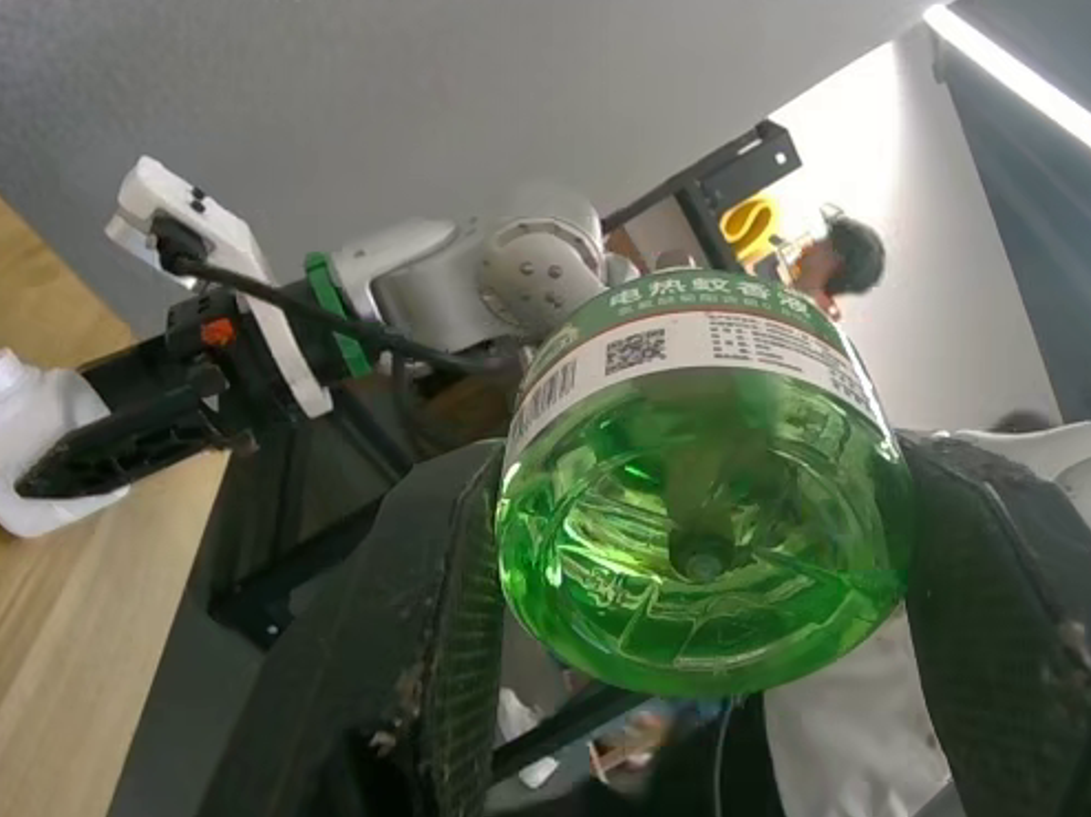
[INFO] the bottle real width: 1.6 inches
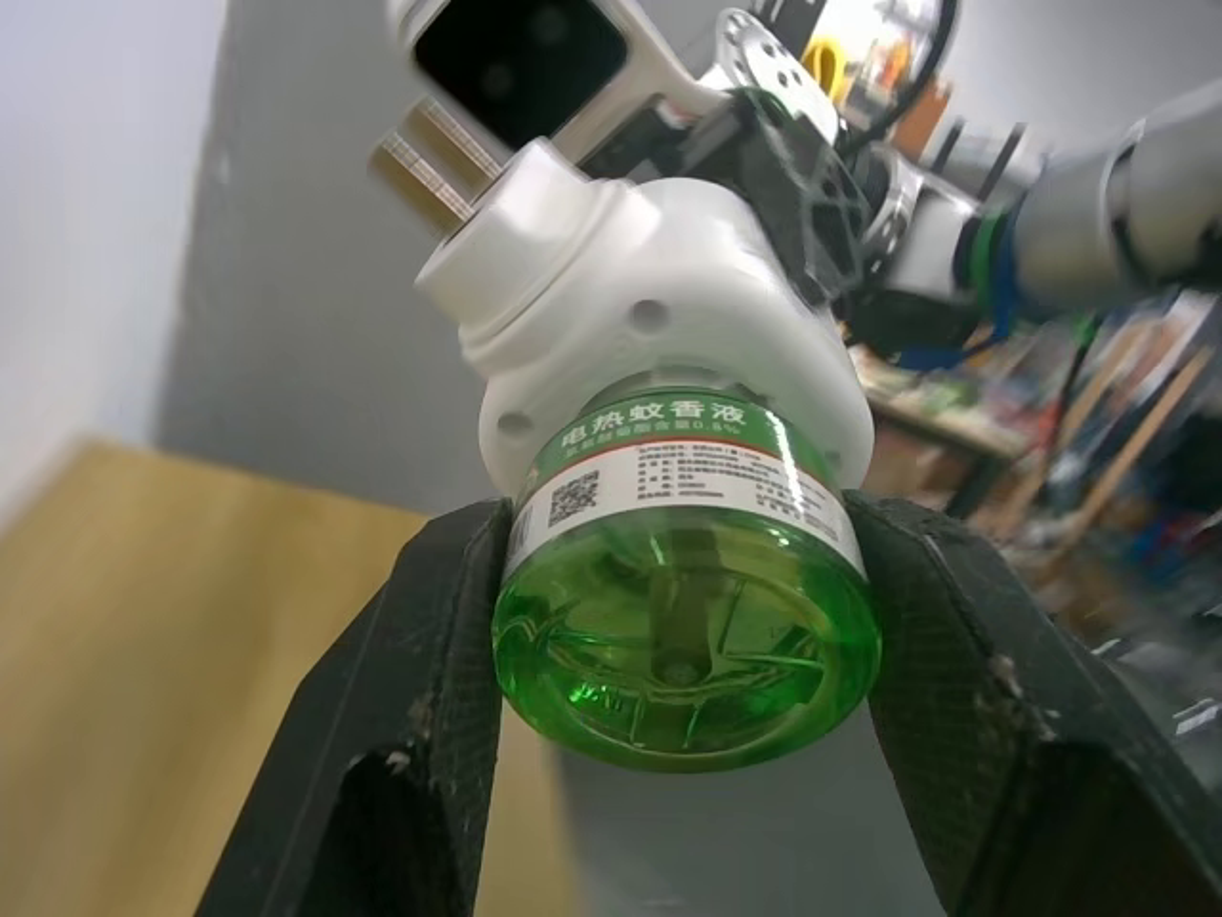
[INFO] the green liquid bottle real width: 1.4 inches
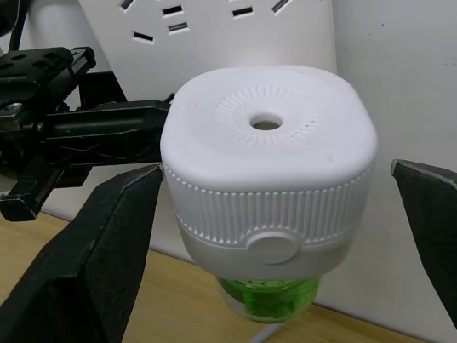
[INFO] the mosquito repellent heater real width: 2.1 inches
